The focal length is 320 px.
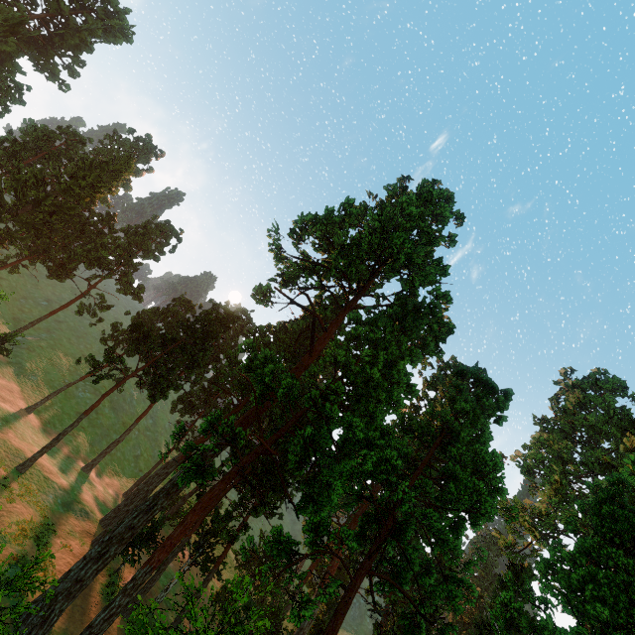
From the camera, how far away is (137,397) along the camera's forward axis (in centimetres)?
6881

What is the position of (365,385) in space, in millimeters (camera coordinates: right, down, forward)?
(2970, 4194, 19594)

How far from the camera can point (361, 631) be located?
72.1 meters

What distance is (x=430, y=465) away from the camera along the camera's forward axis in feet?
68.1

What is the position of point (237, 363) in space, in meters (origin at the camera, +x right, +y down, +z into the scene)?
(-10.01, 5.78, 39.78)

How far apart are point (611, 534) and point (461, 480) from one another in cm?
654

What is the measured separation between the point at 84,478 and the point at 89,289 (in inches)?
1009

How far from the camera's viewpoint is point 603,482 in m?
37.0

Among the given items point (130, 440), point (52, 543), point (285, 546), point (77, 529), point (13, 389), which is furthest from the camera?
point (130, 440)

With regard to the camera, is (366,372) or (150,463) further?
(150,463)

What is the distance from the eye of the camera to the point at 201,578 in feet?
142

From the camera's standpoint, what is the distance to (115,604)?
12852 mm

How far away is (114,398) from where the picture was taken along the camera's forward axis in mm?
60469

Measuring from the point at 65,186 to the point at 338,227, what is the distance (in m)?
42.6

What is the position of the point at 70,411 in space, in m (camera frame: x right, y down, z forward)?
(-37.49, 14.26, 48.28)

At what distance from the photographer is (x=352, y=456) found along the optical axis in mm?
15703

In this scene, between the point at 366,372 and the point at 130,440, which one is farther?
the point at 130,440

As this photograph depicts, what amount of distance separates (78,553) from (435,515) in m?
28.8

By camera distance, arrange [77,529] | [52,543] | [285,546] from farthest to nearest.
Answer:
[77,529], [52,543], [285,546]

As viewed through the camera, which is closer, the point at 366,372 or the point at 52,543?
the point at 366,372

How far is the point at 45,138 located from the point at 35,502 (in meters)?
52.1

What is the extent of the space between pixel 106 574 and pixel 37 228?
4438 centimetres

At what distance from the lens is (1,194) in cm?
4200
